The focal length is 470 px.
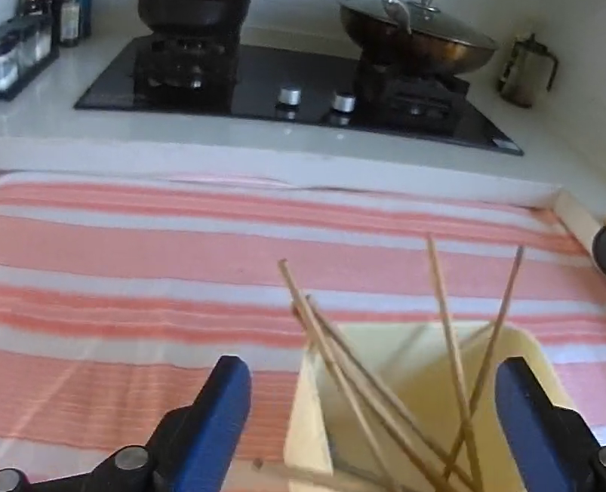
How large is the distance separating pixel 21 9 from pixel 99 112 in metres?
0.433

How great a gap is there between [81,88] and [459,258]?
63.6 centimetres

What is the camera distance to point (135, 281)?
0.440 meters

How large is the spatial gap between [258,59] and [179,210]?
500mm

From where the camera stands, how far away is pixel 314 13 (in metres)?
1.020

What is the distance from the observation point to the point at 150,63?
723 millimetres

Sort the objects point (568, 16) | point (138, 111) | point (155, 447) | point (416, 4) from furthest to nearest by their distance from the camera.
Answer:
1. point (568, 16)
2. point (416, 4)
3. point (138, 111)
4. point (155, 447)

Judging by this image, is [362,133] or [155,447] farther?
[362,133]

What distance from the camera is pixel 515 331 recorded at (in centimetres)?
29.3

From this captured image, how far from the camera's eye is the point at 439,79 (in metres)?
0.822

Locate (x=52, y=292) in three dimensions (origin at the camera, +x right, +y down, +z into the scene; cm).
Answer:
(-24.6, 4.4, 40.7)

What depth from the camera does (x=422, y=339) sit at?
0.944 feet

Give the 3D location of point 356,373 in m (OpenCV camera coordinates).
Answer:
(0.031, 0.076, 0.270)

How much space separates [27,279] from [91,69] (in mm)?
505

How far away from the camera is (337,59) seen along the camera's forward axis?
3.342 feet

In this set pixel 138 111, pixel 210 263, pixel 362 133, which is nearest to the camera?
pixel 210 263

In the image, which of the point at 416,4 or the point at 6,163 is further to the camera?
the point at 416,4

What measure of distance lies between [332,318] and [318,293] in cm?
3.6

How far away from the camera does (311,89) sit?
2.610ft

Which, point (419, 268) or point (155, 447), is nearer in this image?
point (155, 447)

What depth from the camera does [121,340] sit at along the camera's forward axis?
15.01 inches

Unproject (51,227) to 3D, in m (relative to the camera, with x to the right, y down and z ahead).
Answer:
(-0.289, -0.021, 0.479)

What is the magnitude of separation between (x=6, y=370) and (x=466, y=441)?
36.6cm
